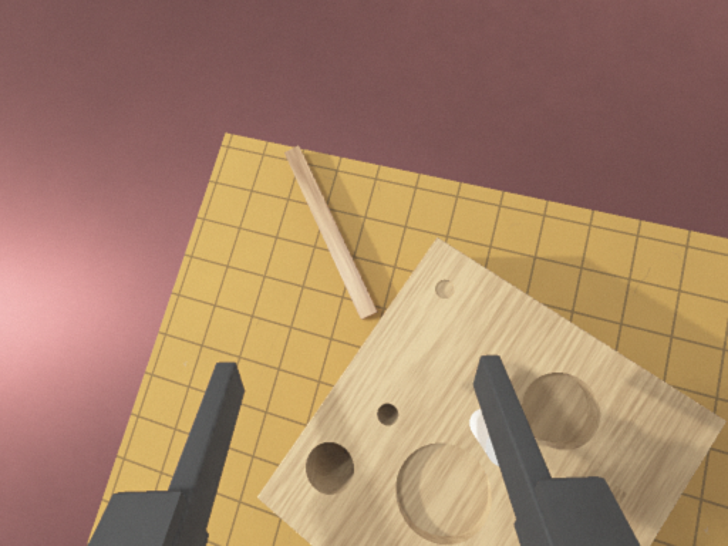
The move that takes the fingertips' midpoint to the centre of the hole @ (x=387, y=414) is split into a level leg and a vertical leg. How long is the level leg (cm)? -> 3.0
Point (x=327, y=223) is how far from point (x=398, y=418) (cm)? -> 14.5
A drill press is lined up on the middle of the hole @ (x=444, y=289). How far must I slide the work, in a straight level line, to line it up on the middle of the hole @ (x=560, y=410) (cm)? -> 8.6
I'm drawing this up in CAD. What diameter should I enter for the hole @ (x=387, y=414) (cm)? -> 1.2
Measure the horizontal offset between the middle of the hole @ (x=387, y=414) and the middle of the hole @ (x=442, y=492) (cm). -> 4.8
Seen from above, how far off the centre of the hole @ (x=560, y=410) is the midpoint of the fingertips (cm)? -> 10.1
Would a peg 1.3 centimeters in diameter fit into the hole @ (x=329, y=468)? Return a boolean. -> True
